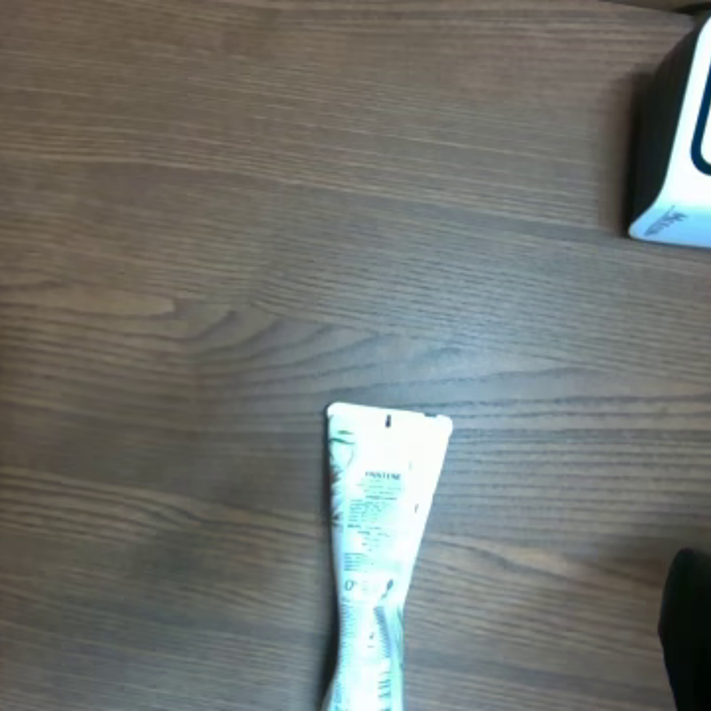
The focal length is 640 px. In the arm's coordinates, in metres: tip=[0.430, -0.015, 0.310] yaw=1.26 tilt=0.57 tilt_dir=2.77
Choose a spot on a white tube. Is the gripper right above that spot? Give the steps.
White tube: at (386, 443)
Where the gripper would land: (297, 465)
Gap right in the picture ≈ 0.054 m
Gap up in the picture ≈ 0.014 m
Picture right, in the arm's axes = (cos(yaw), sin(yaw)) = (cos(1.26), sin(1.26)) = (0.306, 0.952)
Picture up, in the arm's axes = (-sin(yaw), cos(yaw)) = (-0.952, 0.306)
Move = gap right * picture right + gap up * picture up = 0.054 * (0.306, 0.952) + 0.014 * (-0.952, 0.306) = (0.003, 0.056) m
Goal = tip + move = (0.430, -0.015) + (0.003, 0.056) = (0.433, 0.041) m
Length of the move = sqrt(0.003^2 + 0.056^2) = 0.056 m
Lined up (within 0.02 m)? 0.056 >= 0.02, so no
